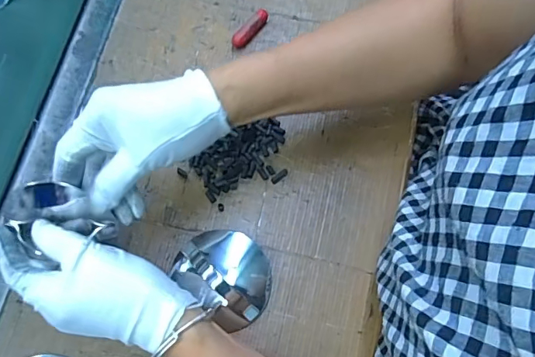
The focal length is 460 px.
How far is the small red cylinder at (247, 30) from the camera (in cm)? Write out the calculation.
Opposite edges: (232, 48), (268, 13)
True span: about 5.1 cm
Apparent span = sqrt((268 - 232)^2 + (48 - 13)^2) = 50 px
Distance = focal length * true span / apparent span = 460 * 5.1 / 50 = 46.9 cm
